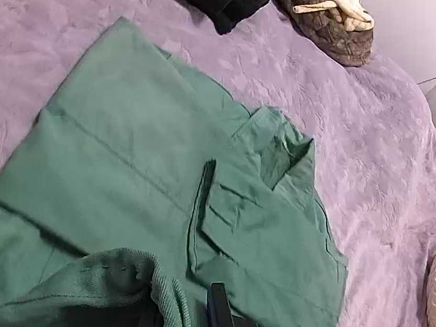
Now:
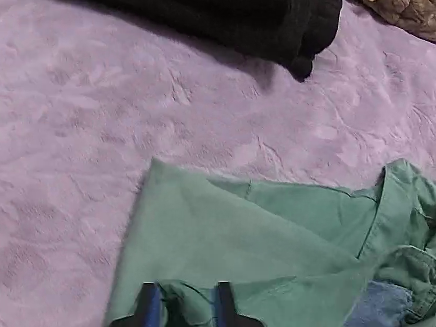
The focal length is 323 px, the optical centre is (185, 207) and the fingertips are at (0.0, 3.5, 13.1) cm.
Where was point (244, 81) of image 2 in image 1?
[183, 12]
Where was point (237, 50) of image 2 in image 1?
out of view
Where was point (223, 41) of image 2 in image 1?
out of view
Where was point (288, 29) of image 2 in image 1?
out of view
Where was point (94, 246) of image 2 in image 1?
[66, 48]
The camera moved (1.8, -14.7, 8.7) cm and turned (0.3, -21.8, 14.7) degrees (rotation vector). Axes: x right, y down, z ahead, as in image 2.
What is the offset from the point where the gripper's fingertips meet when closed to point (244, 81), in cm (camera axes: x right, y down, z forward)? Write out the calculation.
Match in image 1: (183, 12)
Lens distortion: too large to triangulate
Depth by eye ≈ 26.4 cm
Right of the camera ≈ 5.1 cm
Down from the camera ≈ -11.1 cm
Offset = (right, down, depth) − fingertips = (5.1, -11.1, 26.4) − (0.0, 3.5, 13.1) = (5.1, -14.6, 13.3) cm
If I closed now, would that point be between the fingertips? no
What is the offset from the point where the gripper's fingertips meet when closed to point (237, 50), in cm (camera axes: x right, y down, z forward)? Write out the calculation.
Match in image 1: out of view, so can't triangulate
Depth by eye ≈ 25.7 cm
Right of the camera ≈ 4.6 cm
Down from the camera ≈ -13.9 cm
Offset = (right, down, depth) − fingertips = (4.6, -13.9, 25.7) − (0.0, 3.5, 13.1) = (4.6, -17.4, 12.6) cm
If I closed now, would that point be between the fingertips? no
